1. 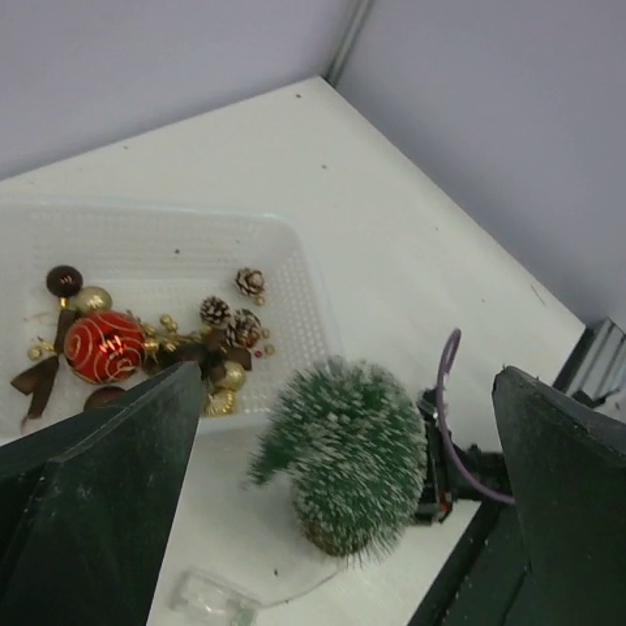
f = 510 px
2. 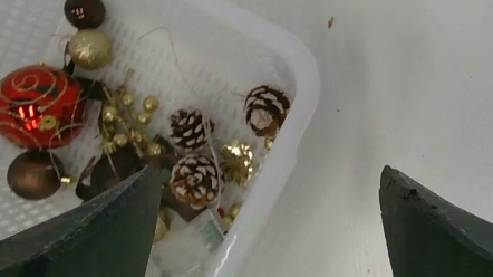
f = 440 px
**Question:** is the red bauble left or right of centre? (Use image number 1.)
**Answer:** Left

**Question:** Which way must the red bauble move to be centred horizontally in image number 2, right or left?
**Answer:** Right

